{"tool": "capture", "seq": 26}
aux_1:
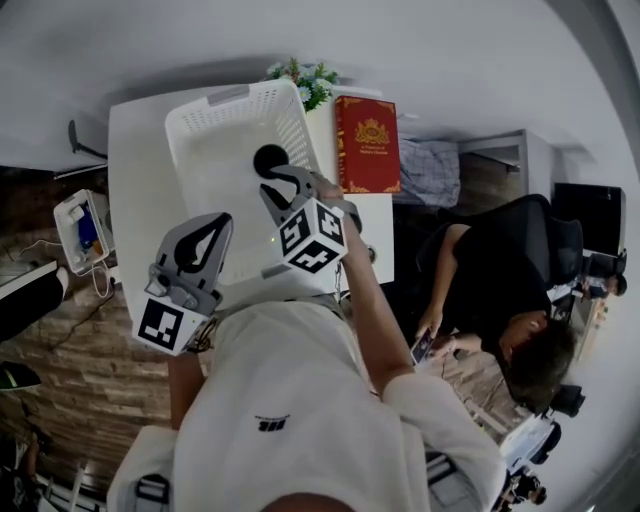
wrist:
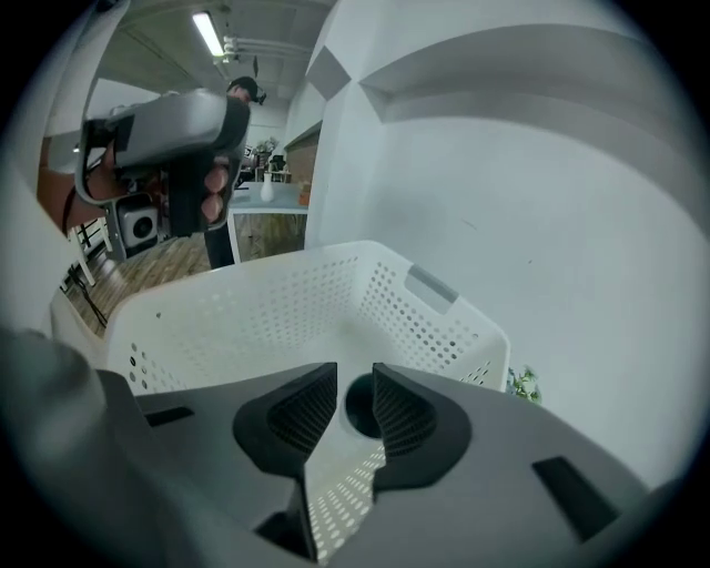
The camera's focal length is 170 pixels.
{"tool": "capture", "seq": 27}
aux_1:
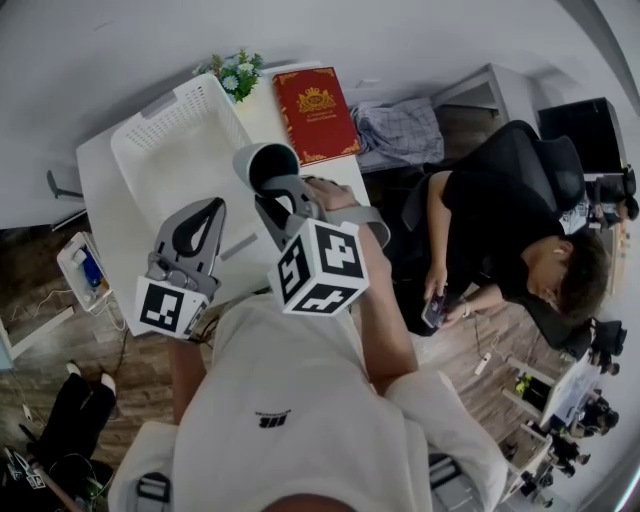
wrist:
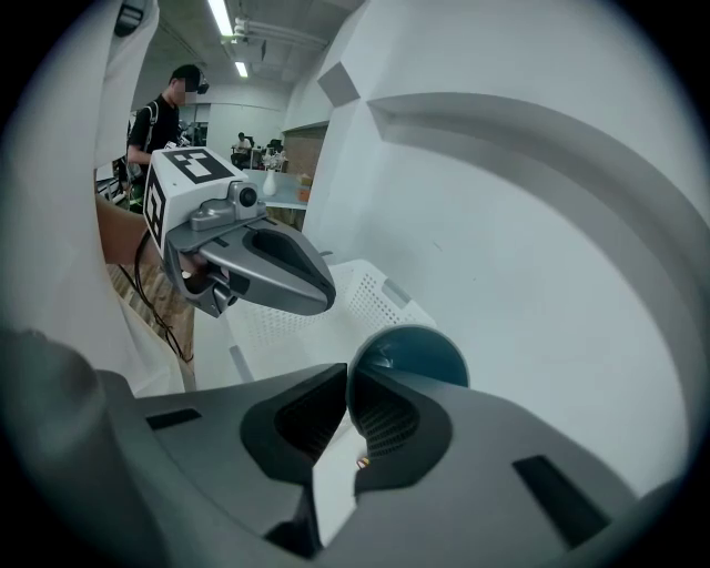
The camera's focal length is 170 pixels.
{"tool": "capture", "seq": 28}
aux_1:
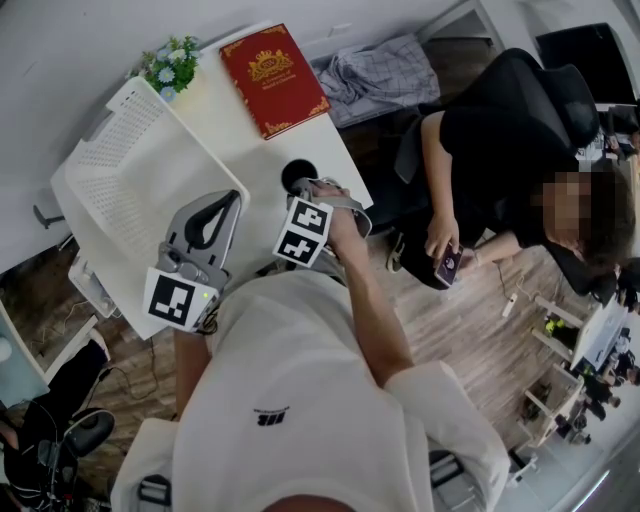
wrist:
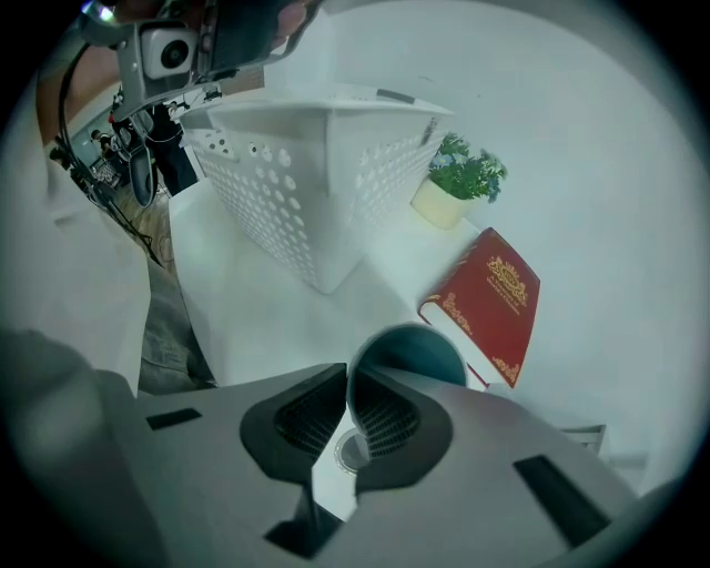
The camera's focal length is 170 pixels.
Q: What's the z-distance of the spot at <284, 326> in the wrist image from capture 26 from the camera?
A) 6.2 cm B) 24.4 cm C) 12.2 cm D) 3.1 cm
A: B)
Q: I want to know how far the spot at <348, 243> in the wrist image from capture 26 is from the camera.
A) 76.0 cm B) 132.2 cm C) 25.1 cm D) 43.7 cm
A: C)
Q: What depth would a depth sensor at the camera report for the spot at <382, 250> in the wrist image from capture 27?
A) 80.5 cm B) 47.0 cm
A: A)
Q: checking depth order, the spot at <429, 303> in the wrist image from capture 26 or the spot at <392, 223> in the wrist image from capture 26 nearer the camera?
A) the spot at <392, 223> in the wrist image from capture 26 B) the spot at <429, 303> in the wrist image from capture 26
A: B)
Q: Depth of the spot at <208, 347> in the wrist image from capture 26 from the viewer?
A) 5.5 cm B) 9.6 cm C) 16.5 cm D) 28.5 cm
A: C)
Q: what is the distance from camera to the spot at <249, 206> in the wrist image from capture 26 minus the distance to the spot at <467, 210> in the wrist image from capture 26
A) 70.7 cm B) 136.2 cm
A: A)
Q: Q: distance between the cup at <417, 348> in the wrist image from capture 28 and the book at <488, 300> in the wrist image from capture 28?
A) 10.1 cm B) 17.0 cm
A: B)
